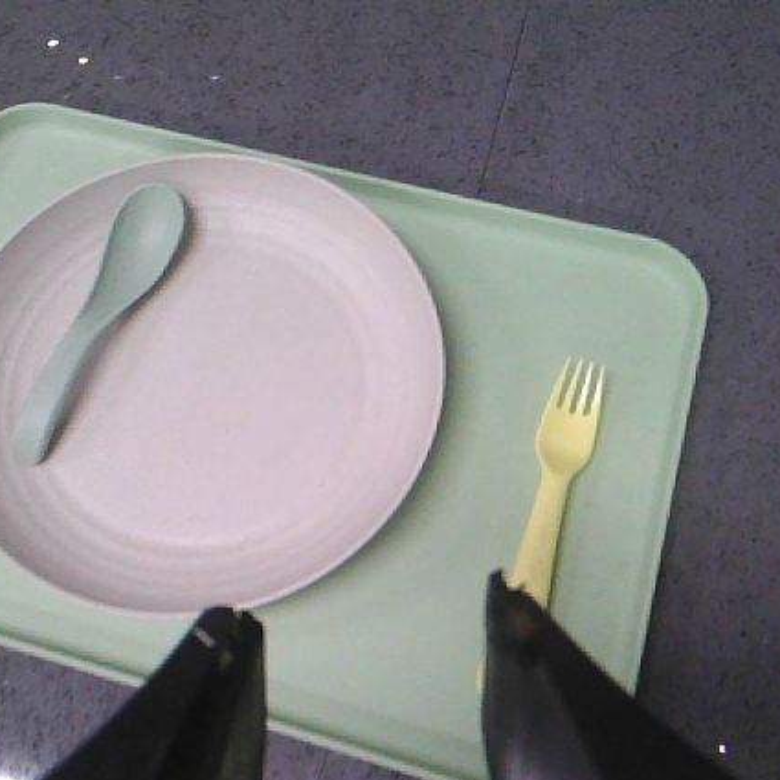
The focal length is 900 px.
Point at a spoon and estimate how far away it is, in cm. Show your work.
Position in the image: (147, 228)
Opposite edges: (32, 463), (168, 188)
Apparent size = √((168 - 32)² + (463 - 188)²) = 307 px
True size ≈ 14.5 cm
Depth = focal length · true size / apparent size = 900 · 14.5 / 307 = 42.5 cm
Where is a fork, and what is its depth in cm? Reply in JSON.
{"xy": [568, 430], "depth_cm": 40.7}
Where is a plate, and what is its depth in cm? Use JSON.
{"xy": [250, 430], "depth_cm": 41.6}
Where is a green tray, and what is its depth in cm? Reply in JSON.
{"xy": [377, 646], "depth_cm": 38.2}
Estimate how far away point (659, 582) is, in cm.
38.7
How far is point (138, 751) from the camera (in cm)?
7.9
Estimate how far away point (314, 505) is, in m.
0.40
